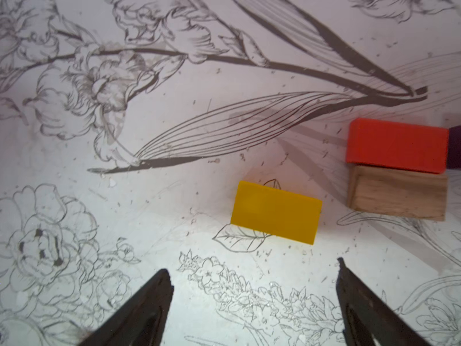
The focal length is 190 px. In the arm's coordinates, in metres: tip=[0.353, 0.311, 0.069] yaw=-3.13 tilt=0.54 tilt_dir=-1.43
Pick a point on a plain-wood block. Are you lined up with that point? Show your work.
Plain-wood block: at (398, 193)
Going straight down, the gripper lands at: (259, 244)
Gap right in the image: about 0.095 m
Gap up in the image: about 0.038 m
Image right, in the arm's axes = (cos(yaw), sin(yaw)) = (cos(-3.13), sin(-3.13)) = (-1.000, -0.012)
Image up, in the arm's axes = (-sin(yaw), cos(yaw)) = (0.012, -1.000)
Move = gap right * image right + gap up * image up = 0.095 * (-1.000, -0.012) + 0.038 * (0.012, -1.000) = (-0.095, -0.039) m
Goal = tip + move = (0.353, 0.311) + (-0.095, -0.039) = (0.258, 0.272) m
Distance to move = sqrt((-0.095)^2 + (-0.039)^2) = 0.103 m
Lined up (within 0.02 m)? 0.103 >= 0.02, so no
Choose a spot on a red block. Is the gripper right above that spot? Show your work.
Red block: at (396, 145)
Going straight down, the gripper lands at: (259, 244)
Gap right in the image: about 0.095 m
Gap up in the image: about 0.069 m
Image right, in the arm's axes = (cos(yaw), sin(yaw)) = (cos(-3.13), sin(-3.13)) = (-1.000, -0.012)
Image up, in the arm's axes = (-sin(yaw), cos(yaw)) = (0.012, -1.000)
Move = gap right * image right + gap up * image up = 0.095 * (-1.000, -0.012) + 0.069 * (0.012, -1.000) = (-0.094, -0.070) m
Goal = tip + move = (0.353, 0.311) + (-0.094, -0.070) = (0.259, 0.241) m
Distance to move = sqrt((-0.094)^2 + (-0.070)^2) = 0.117 m
Lined up (within 0.02 m)? 0.117 >= 0.02, so no
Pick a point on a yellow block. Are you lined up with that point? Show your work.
Yellow block: at (276, 212)
Going straight down, the gripper lands at: (259, 244)
Gap right in the image: about 0.012 m
Gap up in the image: about 0.026 m
Image right, in the arm's axes = (cos(yaw), sin(yaw)) = (cos(-3.13), sin(-3.13)) = (-1.000, -0.012)
Image up, in the arm's axes = (-sin(yaw), cos(yaw)) = (0.012, -1.000)
Move = gap right * image right + gap up * image up = 0.012 * (-1.000, -0.012) + 0.026 * (0.012, -1.000) = (-0.012, -0.026) m
Goal = tip + move = (0.353, 0.311) + (-0.012, -0.026) = (0.341, 0.285) m
Distance to move = sqrt((-0.012)^2 + (-0.026)^2) = 0.029 m
Lined up (within 0.02 m)? 0.029 >= 0.02, so no
